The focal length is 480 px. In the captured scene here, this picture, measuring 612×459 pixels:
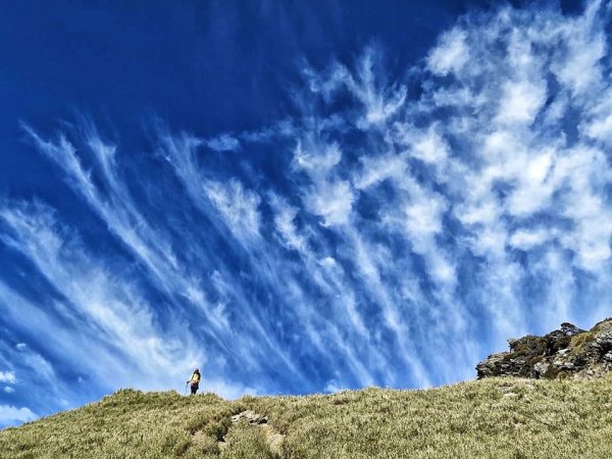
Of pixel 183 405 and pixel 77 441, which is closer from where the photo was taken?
pixel 77 441

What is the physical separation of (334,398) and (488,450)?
8.41 metres

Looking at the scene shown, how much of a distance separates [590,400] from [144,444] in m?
15.1

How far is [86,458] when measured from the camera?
15.5 meters

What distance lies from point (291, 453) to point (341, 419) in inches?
109

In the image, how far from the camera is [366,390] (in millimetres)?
21609

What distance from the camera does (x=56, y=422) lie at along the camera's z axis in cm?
2298

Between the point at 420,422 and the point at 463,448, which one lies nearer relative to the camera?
the point at 463,448

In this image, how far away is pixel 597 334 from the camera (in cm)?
3103

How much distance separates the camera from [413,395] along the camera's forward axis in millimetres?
19625

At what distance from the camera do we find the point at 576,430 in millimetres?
13352

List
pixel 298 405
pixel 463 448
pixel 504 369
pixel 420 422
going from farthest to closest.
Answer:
pixel 504 369
pixel 298 405
pixel 420 422
pixel 463 448

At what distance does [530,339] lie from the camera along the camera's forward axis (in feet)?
135

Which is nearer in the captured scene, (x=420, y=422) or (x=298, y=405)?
(x=420, y=422)

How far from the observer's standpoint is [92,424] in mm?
21109

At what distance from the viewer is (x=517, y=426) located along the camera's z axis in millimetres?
14484

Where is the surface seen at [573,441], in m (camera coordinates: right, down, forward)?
(6.99, 5.53, 12.54)

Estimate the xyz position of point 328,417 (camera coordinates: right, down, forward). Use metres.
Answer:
(0.80, 6.55, 16.70)

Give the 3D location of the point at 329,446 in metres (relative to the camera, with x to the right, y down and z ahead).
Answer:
(0.69, 6.28, 13.91)

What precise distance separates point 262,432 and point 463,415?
6.71 m

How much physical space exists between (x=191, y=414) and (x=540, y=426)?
41.3 feet

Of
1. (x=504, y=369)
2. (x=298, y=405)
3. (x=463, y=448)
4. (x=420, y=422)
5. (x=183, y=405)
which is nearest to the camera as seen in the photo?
(x=463, y=448)

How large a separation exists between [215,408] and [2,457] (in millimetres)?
7443
